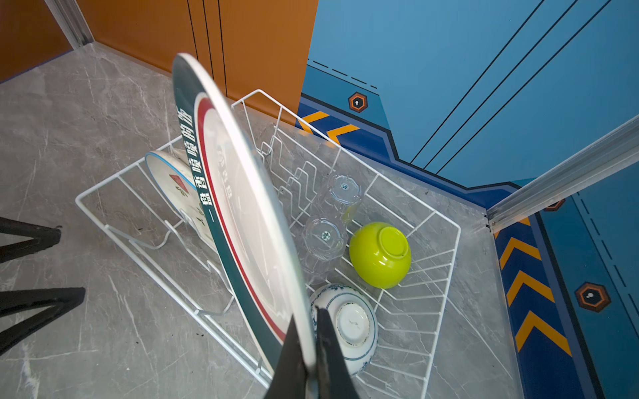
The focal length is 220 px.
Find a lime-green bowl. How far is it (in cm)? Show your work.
Location: (378, 248)
Edge pixels: (359, 275), (402, 232)
Span in pixels = √((402 − 359)² + (275 − 232)²) = 61 px
True span ≈ 9.8 cm
Distance from the camera = focal length × true span / span in pixels = 220 × 9.8 / 61 = 35.3 cm
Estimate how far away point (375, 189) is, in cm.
53.7
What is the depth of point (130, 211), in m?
0.387
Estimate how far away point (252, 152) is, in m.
0.074
